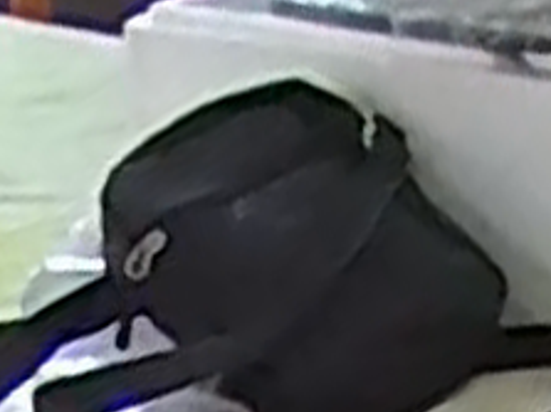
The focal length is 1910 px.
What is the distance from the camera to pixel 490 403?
916 millimetres

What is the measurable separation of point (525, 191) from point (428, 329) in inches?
3.26

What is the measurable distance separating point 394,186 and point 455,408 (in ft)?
0.409

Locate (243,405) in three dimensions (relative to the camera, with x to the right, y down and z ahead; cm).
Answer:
(-1.5, 9.7, 92.2)

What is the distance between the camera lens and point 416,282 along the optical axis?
94.6 centimetres

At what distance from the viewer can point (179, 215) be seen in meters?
0.968

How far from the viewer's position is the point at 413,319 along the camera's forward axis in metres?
0.945

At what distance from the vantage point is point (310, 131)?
1.002m

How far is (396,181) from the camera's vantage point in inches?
38.38

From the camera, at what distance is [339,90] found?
100.3cm

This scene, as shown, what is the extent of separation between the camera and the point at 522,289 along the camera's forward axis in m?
0.942

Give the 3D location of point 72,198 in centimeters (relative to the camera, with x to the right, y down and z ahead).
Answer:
(-13.7, -0.5, 129.3)

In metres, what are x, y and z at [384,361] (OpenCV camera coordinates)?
(0.053, 0.076, 0.940)

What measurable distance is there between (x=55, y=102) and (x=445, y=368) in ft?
1.840

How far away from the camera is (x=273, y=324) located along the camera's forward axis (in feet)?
3.024
